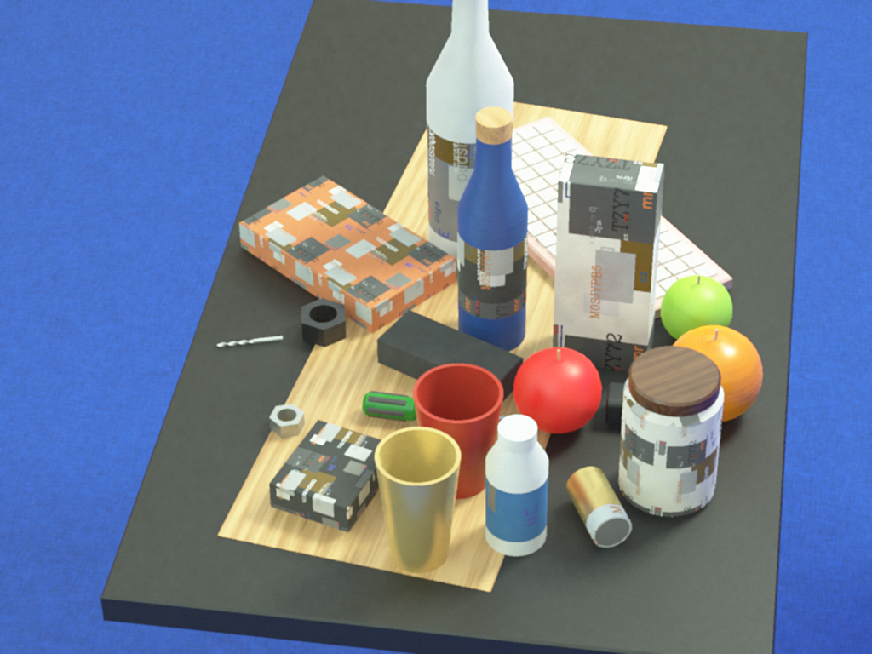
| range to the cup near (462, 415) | 1.9 m. |
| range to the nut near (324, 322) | 2.1 m. |
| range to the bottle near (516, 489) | 1.8 m. |
